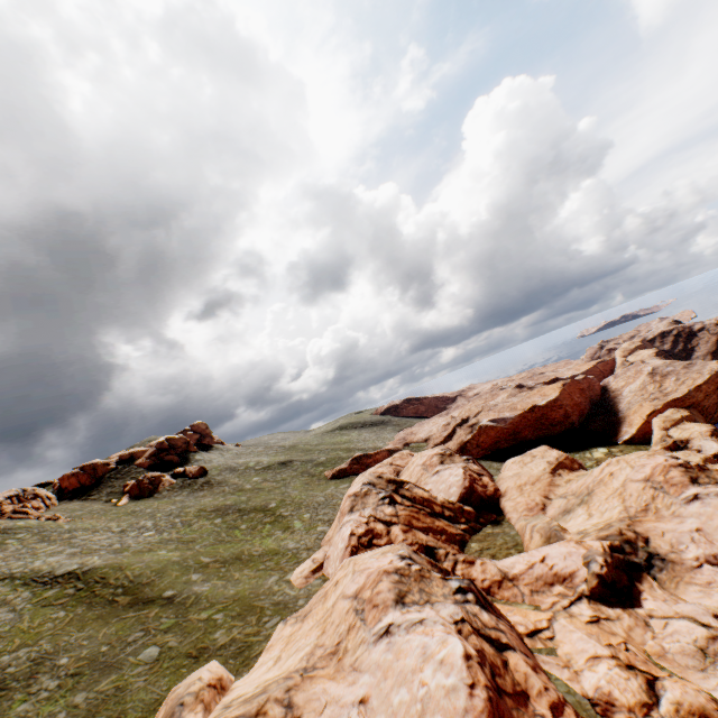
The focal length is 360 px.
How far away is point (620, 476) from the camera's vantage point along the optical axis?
34406mm

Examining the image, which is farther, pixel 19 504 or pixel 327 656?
pixel 19 504

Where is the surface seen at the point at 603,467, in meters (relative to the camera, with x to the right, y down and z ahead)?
(25.28, 11.21, 37.19)

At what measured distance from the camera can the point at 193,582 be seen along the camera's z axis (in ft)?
104

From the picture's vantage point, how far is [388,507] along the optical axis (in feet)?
113

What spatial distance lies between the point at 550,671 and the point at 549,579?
7362mm

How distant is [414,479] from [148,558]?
106 feet

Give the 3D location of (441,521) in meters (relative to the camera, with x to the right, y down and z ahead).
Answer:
(8.17, 16.06, 35.56)

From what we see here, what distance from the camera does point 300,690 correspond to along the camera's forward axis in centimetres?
1736

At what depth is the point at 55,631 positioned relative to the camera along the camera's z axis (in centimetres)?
2614

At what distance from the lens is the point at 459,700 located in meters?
13.1

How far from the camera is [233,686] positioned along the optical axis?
68.1 ft

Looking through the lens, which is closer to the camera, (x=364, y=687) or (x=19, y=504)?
(x=364, y=687)

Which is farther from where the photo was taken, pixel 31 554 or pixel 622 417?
pixel 622 417

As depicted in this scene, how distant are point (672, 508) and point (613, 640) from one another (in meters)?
14.0

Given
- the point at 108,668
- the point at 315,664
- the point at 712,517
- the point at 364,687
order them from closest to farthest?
the point at 364,687 → the point at 315,664 → the point at 108,668 → the point at 712,517

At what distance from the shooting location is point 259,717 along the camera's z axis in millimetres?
15906

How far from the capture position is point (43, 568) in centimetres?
3341

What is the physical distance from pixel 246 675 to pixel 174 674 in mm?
4654

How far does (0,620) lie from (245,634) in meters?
19.2

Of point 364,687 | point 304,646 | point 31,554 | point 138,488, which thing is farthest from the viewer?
point 138,488

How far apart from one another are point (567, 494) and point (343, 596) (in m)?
28.9

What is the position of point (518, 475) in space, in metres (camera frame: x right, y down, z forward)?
(20.05, 14.56, 45.03)
